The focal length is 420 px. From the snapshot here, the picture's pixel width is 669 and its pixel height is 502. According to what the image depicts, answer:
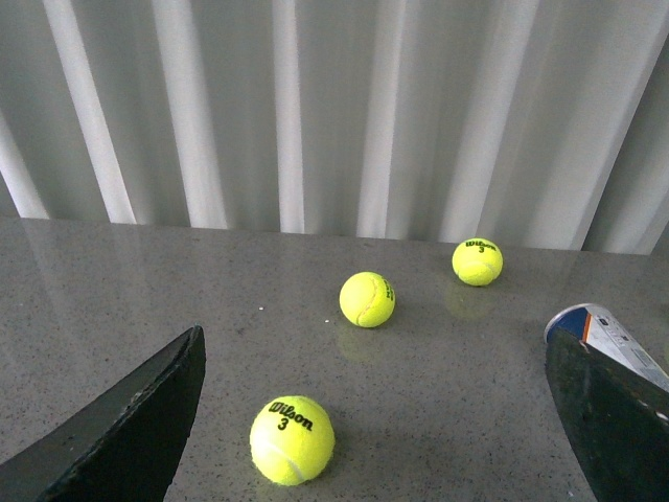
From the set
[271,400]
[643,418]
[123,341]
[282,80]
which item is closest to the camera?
[643,418]

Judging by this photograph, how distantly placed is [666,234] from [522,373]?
458 mm

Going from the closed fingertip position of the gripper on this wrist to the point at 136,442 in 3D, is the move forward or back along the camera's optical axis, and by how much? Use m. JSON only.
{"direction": "back", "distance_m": 0.031}

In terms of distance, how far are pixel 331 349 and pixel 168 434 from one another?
403 mm

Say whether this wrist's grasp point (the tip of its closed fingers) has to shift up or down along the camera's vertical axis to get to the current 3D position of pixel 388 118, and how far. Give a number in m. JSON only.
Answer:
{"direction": "up", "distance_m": 0.220}

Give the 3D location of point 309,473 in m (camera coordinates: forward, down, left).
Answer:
(0.316, 0.165, 0.019)

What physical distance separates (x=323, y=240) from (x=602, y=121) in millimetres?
448

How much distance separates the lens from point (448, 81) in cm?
58.2

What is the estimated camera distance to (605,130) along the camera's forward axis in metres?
0.593

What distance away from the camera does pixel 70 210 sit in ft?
2.440

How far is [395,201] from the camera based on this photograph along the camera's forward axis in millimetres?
672

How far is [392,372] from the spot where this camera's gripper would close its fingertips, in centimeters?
36.8

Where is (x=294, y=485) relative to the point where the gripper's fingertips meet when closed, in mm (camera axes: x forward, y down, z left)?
(236, 165, 41)

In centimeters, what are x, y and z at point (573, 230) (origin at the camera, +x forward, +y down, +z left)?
(68.0, -4.3, -39.2)

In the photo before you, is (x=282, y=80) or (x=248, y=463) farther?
(x=282, y=80)

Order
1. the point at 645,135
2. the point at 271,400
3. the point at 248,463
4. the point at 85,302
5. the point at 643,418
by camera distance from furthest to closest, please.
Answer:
the point at 645,135, the point at 85,302, the point at 271,400, the point at 248,463, the point at 643,418

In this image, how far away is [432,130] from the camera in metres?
0.620

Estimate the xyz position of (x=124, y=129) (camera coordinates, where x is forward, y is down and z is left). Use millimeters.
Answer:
(626, -193, 316)

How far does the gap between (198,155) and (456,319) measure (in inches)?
17.57

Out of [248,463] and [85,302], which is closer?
[248,463]

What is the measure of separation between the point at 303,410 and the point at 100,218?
602mm

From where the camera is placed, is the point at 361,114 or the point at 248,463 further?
the point at 361,114

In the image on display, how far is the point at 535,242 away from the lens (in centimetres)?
72.0

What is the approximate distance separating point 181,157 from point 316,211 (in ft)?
0.750

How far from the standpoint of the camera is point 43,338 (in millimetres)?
466

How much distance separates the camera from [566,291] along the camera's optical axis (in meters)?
0.613

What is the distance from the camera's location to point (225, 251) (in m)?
0.652
